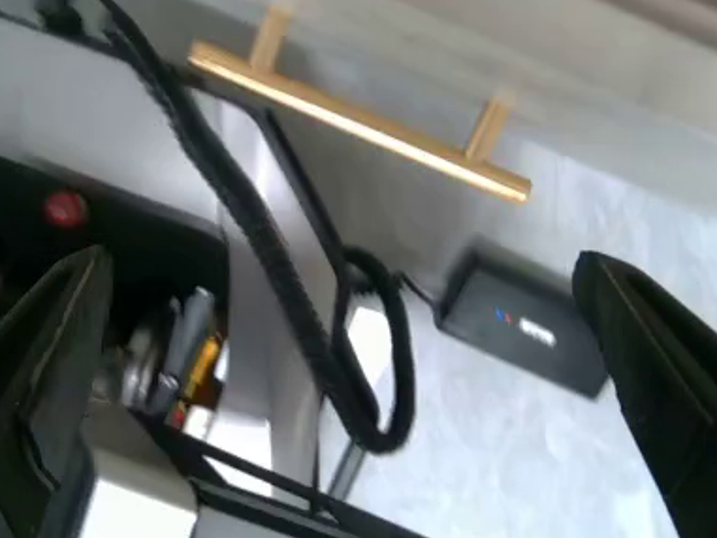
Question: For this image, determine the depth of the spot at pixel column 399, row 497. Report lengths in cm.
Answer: around 86.1 centimeters

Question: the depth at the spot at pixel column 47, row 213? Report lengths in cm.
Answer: around 48.1 centimeters

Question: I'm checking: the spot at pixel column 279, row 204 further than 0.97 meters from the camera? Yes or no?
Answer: no

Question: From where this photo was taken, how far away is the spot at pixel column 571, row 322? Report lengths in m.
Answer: around 0.743 meters

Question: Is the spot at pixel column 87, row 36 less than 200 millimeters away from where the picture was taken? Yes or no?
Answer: no

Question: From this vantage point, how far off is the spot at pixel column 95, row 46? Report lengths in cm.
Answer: around 46.2 centimeters

